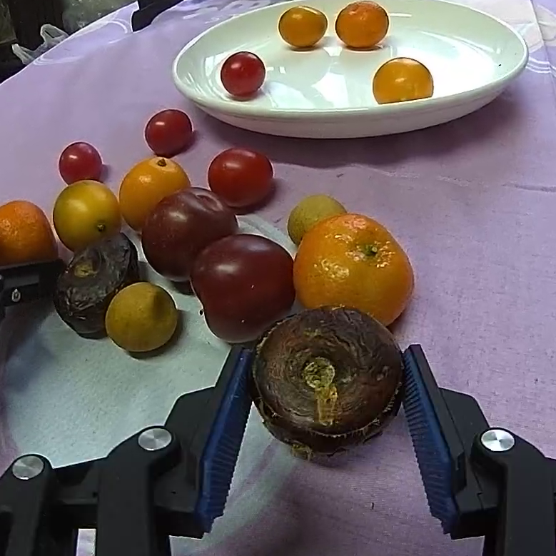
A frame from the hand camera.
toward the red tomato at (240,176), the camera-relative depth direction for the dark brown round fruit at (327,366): farther
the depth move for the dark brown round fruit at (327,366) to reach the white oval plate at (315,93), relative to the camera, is farther
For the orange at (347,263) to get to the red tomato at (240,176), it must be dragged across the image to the left.
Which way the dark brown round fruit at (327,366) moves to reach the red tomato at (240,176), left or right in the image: left.
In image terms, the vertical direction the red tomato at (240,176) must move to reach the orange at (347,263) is down.
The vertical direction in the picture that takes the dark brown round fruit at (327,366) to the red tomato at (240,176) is up.
